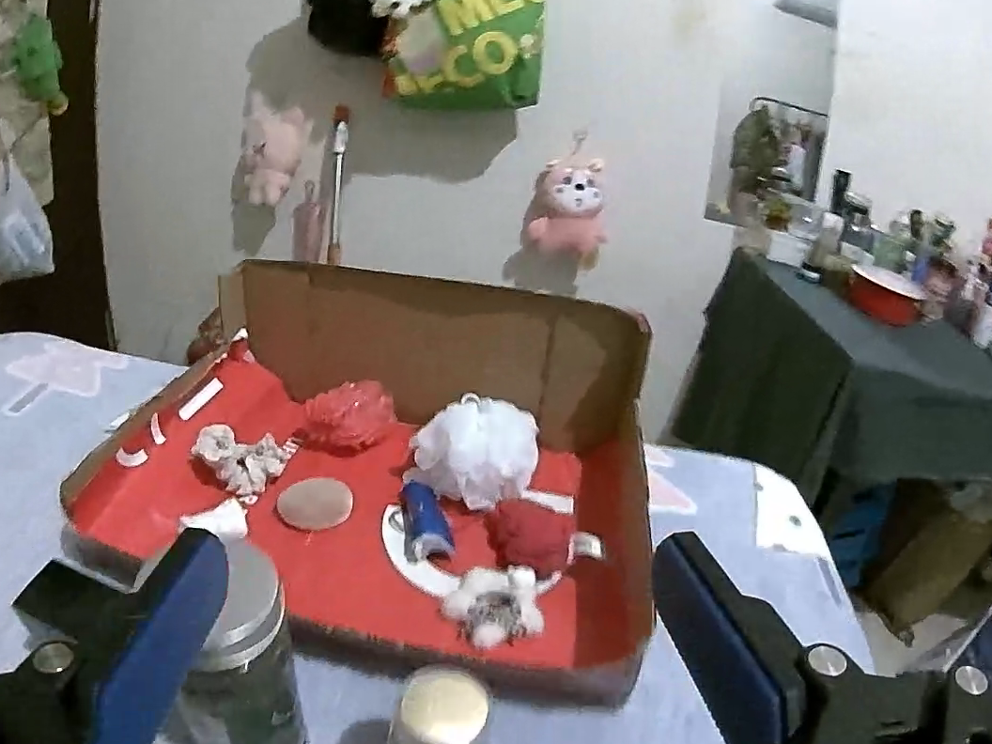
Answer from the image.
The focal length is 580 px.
In a selfie-style mirrored version of this photo, is the round tan sponge at x=315, y=503 on the right side?
Yes.
If the round tan sponge at x=315, y=503 were pushed directly toward the centre of the photo, which way would it move in the image, left or right?
Right.
If the wrist rolled 180 degrees so the camera is upside down, would the coral pouf at x=349, y=416 show up to the left or right of the red pouf at x=531, y=532?
Right.
